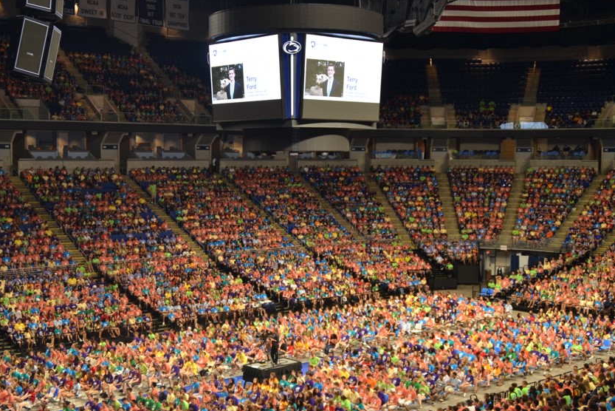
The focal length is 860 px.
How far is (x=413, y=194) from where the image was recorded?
50.9 meters

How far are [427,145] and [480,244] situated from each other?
1080cm

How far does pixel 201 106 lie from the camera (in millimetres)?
48860

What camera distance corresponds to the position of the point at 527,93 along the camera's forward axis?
182 ft

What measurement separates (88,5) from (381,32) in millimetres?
26242

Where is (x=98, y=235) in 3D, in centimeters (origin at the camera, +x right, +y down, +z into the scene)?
(-931, 133, 3784)

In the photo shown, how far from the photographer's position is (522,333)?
31.0m

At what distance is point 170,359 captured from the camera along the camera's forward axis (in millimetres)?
26159

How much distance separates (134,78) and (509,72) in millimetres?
24494

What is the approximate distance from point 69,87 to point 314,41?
2122 centimetres

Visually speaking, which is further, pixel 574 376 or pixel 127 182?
pixel 127 182

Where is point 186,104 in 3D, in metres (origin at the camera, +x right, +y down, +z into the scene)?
(-6.92, -5.75, 48.90)

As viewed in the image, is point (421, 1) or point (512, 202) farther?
point (512, 202)

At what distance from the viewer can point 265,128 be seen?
29.1m

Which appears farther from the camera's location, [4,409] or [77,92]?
[77,92]

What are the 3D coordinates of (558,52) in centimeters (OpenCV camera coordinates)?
(1611, -981, 5672)

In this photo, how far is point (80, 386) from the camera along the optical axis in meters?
23.7

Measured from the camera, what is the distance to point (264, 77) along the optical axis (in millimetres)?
28264

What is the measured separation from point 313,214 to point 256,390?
24.2m

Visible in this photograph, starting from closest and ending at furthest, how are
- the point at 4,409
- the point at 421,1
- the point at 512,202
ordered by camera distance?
the point at 4,409, the point at 421,1, the point at 512,202

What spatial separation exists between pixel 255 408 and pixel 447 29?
28.5 metres

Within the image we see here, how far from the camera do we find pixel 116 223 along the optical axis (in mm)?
39415

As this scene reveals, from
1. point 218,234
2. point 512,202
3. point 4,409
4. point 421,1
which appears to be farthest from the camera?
point 512,202
